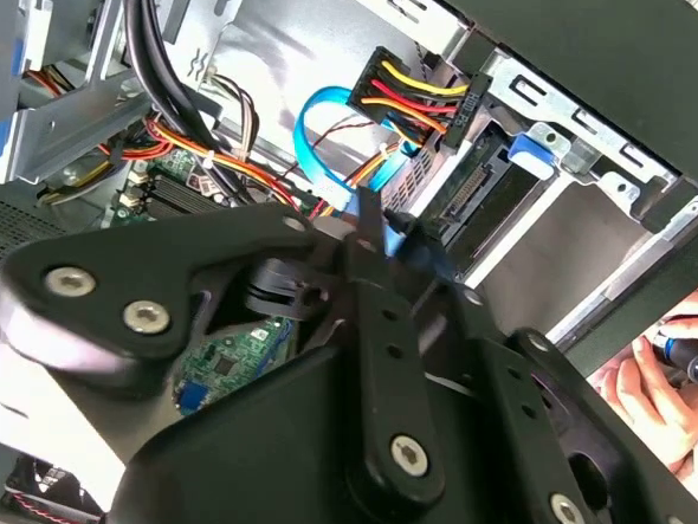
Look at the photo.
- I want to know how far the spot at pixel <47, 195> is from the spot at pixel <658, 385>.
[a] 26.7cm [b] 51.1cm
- b
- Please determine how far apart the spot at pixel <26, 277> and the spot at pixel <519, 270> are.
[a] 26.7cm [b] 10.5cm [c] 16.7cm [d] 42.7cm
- a
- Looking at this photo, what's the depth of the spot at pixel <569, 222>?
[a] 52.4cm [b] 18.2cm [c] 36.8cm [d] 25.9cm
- d
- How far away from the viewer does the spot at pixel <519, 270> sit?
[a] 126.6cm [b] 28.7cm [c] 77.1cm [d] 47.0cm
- b
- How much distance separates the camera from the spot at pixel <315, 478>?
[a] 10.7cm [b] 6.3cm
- b
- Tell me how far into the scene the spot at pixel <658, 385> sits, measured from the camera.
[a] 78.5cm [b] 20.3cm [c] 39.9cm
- c
